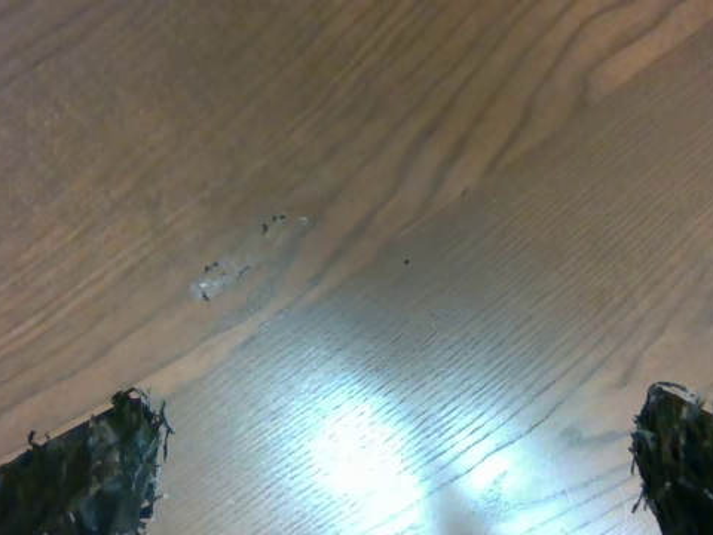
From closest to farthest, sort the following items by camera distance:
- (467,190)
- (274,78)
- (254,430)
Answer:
(274,78)
(467,190)
(254,430)

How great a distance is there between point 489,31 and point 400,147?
8.5cm

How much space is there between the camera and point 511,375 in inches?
12.68

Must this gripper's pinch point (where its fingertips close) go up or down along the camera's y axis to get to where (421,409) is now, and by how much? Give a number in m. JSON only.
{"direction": "down", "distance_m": 0.061}

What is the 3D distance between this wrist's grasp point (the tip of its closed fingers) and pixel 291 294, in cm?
21.1

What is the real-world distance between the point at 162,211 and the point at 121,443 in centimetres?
22.0

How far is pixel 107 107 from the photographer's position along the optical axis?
273mm

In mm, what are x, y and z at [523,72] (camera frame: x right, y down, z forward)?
(101, -118, 284)

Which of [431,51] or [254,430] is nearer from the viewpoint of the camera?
[431,51]

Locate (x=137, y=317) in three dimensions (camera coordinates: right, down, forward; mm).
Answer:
(-131, 30, 297)

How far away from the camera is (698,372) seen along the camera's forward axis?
0.33 metres

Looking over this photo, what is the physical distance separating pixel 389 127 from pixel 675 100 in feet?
0.61

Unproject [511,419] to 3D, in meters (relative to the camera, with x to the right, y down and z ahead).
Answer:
(0.108, 0.106, 0.329)

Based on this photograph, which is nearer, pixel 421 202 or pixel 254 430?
pixel 421 202

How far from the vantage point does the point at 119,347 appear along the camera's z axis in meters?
0.30

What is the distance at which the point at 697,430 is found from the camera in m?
0.07

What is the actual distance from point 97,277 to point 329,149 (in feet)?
0.51

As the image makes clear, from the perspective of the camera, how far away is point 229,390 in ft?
1.02

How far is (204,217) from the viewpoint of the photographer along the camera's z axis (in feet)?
0.94

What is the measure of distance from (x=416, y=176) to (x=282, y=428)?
183 millimetres

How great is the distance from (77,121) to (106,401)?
167mm

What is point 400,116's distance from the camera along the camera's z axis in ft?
0.93

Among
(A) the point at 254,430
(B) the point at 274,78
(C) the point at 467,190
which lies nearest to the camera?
(B) the point at 274,78

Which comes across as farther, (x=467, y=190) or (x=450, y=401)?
(x=450, y=401)

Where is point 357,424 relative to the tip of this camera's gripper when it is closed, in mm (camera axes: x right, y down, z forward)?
(-4, 70, 226)

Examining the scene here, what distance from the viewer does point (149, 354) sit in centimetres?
30.2

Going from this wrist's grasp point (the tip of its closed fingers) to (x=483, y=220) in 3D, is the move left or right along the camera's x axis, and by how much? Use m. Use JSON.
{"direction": "right", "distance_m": 0.075}
